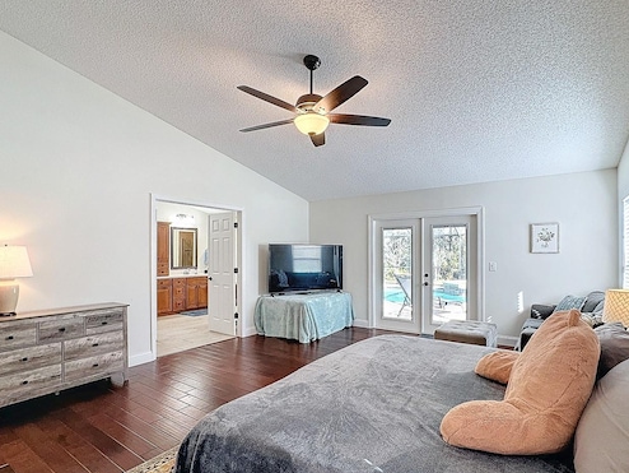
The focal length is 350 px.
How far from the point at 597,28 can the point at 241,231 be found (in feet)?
15.0

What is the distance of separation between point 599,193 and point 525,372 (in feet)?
14.0

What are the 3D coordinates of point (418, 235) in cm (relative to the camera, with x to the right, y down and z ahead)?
(171, 0, 568)

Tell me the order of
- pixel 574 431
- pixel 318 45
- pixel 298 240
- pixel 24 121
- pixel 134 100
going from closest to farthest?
pixel 574 431, pixel 318 45, pixel 24 121, pixel 134 100, pixel 298 240

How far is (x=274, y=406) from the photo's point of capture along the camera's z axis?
4.79 ft

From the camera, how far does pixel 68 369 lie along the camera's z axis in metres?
3.16

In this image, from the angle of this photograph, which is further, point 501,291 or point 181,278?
point 181,278

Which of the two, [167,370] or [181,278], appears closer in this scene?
[167,370]

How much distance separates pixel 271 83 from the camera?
3.45m

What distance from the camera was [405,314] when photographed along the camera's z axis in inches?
228

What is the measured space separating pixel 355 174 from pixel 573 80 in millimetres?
2885

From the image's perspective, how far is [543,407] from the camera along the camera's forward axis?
1084 mm

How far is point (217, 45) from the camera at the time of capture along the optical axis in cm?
309

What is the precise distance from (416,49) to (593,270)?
12.1 ft

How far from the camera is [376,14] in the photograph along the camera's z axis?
2.48 metres

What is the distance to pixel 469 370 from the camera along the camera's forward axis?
187cm

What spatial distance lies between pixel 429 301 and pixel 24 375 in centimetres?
500

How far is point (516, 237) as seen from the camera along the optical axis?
15.8 ft

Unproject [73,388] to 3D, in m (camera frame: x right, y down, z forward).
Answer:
(-2.34, 1.49, 3.42)

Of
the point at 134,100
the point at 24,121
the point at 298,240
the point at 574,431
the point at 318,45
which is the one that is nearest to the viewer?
the point at 574,431

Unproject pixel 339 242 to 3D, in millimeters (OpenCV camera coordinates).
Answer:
(473, 138, 6459)

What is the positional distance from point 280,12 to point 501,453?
9.49 ft
